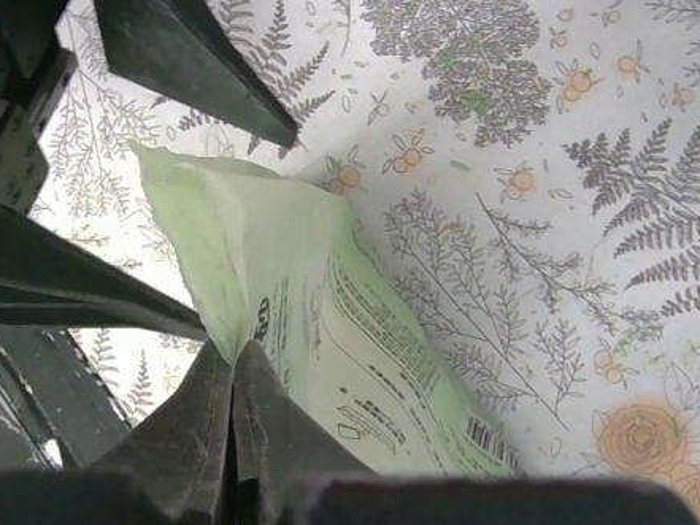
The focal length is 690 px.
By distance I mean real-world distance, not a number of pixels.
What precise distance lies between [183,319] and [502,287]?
22.8cm

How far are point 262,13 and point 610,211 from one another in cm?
22.2

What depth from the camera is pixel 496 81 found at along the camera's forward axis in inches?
15.45

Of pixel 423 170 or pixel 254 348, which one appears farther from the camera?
pixel 423 170

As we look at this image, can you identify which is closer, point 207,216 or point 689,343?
point 207,216

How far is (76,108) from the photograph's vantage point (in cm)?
40.6

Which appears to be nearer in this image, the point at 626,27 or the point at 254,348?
the point at 254,348

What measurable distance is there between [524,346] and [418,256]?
76mm

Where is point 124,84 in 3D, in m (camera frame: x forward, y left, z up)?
(0.403, 0.138, 0.109)

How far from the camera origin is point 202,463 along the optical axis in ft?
0.251

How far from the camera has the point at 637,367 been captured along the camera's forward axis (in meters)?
0.394

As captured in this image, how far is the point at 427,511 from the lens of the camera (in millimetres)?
33

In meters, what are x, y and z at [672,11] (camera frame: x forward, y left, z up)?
(0.387, -0.165, 0.131)

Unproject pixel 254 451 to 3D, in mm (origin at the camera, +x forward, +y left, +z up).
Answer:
(82, 12, -23)

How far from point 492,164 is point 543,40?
0.233ft

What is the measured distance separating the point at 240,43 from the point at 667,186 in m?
0.246

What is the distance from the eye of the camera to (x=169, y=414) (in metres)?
0.093

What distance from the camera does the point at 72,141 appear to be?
407 millimetres

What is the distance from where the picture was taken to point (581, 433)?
0.397 m

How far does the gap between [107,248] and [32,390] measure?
106 mm

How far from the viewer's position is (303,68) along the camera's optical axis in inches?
15.66
